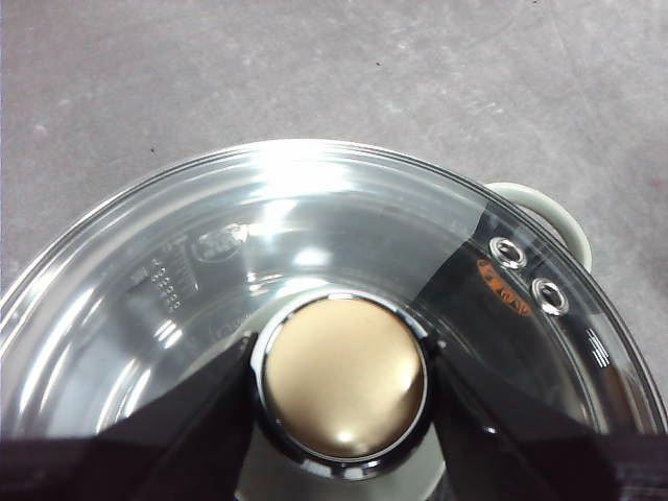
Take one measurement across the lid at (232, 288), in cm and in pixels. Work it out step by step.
Physical span ~ 22.5 cm
Edge pixels: (9, 290), (595, 285)
Apparent span = sqrt((595 - 9)**2 + (290 - 285)**2) = 586 px
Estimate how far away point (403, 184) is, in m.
0.22
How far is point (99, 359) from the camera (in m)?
0.19
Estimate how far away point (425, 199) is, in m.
0.22
